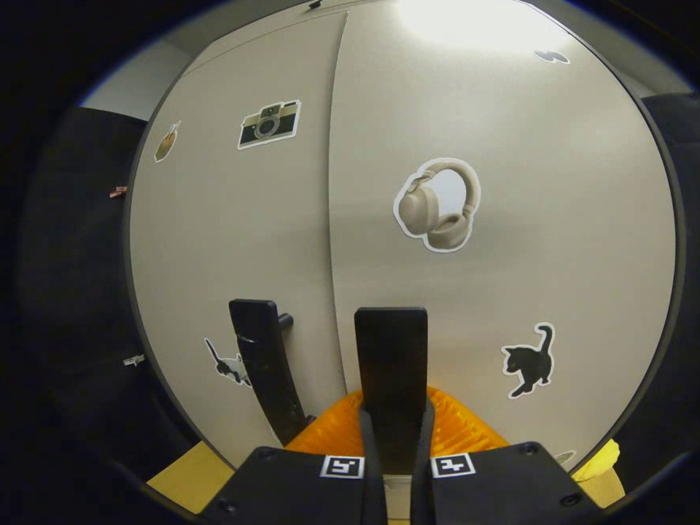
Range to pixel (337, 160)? Roughly 13.3 cm from the viewpoint.
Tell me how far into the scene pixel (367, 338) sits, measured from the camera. Depth: 10.1 cm.
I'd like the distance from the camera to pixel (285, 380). The camera is 11.9 cm from pixel (285, 380).
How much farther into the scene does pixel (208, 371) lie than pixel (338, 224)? My estimate is 5.2 cm.
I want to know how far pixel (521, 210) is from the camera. It's about 10.7 cm away.
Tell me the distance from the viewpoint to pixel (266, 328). Pixel (266, 328) sits about 11.6 cm away.
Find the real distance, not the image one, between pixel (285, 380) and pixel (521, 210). Looks like 16.0 cm.
